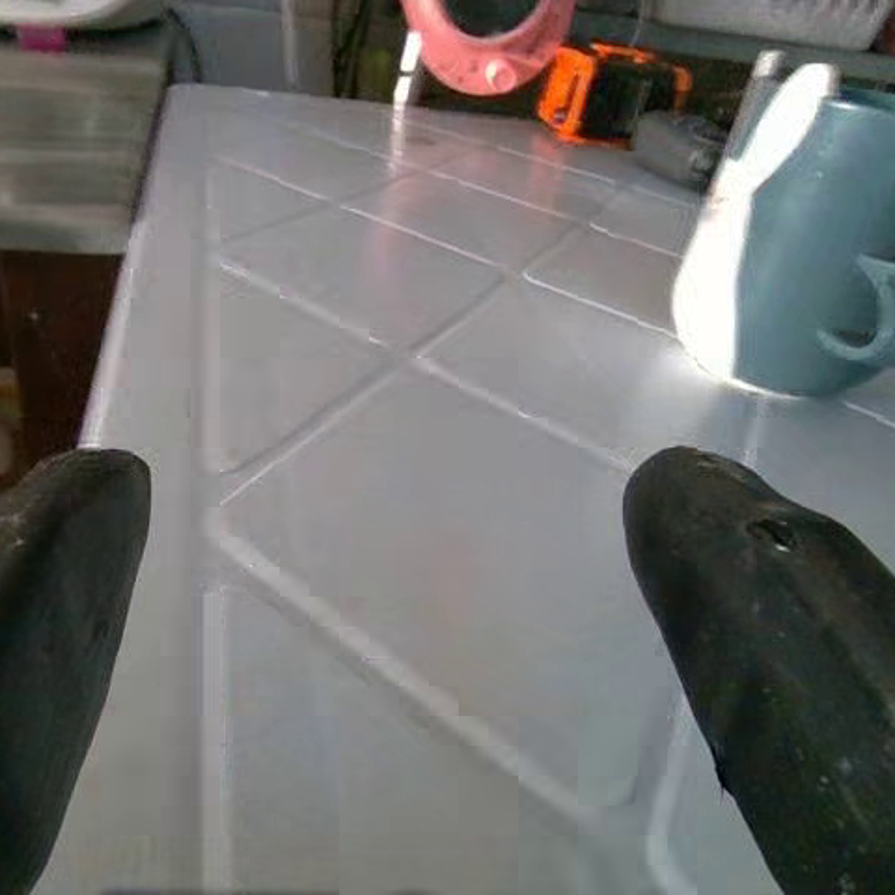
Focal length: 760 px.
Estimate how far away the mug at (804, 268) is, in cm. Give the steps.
True span ≈ 10.3 cm
Edge pixels: (804, 68), (804, 394)
Span in the image = 394 - 68 = 326 px
Depth = focal length * true span / span in the image = 760 * 10.3 / 326 = 24.0 cm
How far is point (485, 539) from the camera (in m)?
0.19
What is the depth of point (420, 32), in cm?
58.0
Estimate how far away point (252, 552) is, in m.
0.17
